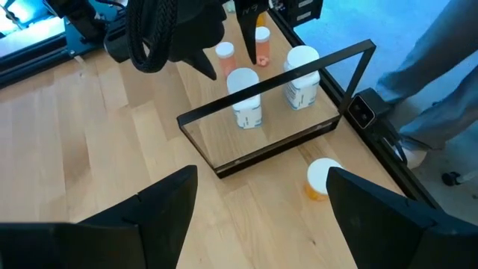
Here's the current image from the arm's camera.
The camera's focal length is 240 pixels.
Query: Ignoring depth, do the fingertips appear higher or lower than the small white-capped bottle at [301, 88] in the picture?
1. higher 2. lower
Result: 2
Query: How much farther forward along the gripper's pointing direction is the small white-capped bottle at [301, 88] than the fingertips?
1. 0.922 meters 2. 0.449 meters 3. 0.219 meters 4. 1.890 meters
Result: 3
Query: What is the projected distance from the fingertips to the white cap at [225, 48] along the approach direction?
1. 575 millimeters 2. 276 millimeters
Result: 2
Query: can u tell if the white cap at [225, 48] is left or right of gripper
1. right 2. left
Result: 2
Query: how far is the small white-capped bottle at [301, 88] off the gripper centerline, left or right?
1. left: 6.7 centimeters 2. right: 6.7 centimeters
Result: 2
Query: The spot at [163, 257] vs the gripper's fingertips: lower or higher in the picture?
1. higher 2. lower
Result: 2
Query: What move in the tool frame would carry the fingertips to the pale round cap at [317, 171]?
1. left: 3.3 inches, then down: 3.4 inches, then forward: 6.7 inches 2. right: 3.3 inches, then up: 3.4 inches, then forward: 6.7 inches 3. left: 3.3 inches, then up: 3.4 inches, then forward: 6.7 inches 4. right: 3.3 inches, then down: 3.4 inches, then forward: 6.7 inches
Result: 4
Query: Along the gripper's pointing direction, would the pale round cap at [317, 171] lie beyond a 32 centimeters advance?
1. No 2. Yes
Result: 1
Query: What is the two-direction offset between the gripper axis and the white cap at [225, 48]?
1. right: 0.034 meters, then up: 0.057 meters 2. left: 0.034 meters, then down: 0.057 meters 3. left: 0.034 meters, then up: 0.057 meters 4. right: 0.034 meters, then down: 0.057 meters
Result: 3
